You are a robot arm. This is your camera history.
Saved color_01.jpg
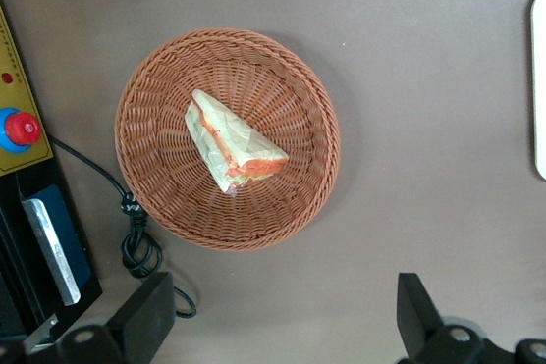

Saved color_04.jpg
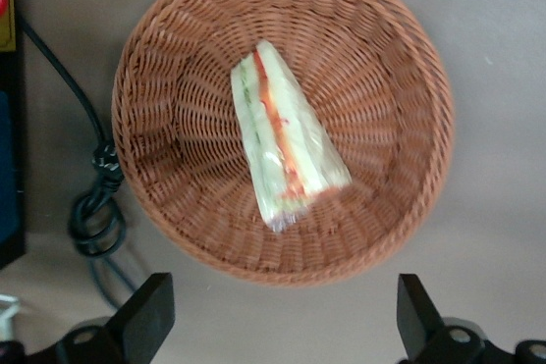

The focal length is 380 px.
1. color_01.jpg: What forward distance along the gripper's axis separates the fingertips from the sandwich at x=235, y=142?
28.3 cm
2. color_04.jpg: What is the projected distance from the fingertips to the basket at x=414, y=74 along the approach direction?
16.8 cm
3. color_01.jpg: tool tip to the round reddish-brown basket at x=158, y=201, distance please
41.5 cm
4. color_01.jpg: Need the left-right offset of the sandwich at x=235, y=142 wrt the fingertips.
left: 8.0 cm
